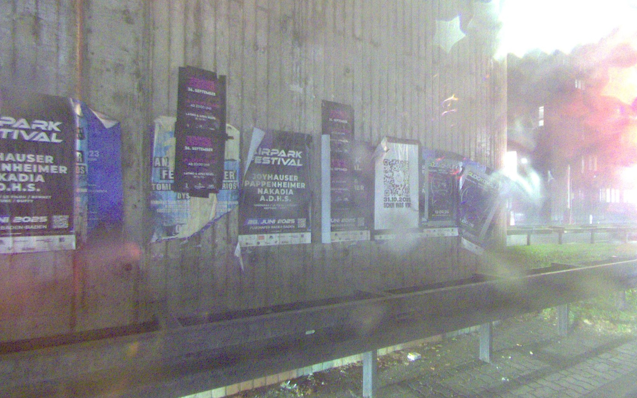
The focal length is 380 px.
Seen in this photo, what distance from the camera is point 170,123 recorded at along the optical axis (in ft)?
8.03

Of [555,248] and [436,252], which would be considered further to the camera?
[555,248]

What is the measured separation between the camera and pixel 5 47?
202 cm

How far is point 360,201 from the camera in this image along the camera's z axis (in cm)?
330

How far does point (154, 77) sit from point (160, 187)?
67 centimetres

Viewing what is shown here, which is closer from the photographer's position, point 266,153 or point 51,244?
point 51,244

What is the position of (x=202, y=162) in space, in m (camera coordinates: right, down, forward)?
(-0.79, -0.24, 2.56)

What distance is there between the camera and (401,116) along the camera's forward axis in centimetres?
357

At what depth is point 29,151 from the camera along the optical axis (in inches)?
81.0

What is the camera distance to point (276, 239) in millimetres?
2861

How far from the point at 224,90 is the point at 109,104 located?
723 mm

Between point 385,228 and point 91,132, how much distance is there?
7.77 ft

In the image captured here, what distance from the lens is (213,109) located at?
261cm

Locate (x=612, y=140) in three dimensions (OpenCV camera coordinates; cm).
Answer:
(3963, -759, 5054)

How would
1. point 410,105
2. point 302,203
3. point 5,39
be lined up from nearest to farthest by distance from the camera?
point 5,39 → point 302,203 → point 410,105

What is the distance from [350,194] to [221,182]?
1.11 meters

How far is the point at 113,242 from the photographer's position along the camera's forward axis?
230 centimetres

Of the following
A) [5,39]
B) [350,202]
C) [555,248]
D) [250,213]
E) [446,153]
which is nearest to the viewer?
[5,39]

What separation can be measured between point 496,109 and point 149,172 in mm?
3783

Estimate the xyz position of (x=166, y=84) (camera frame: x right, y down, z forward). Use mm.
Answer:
(-980, -707, 2436)

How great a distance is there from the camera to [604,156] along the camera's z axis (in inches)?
1931

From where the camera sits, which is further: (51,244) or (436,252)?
(436,252)

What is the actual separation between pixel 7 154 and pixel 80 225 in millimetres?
496
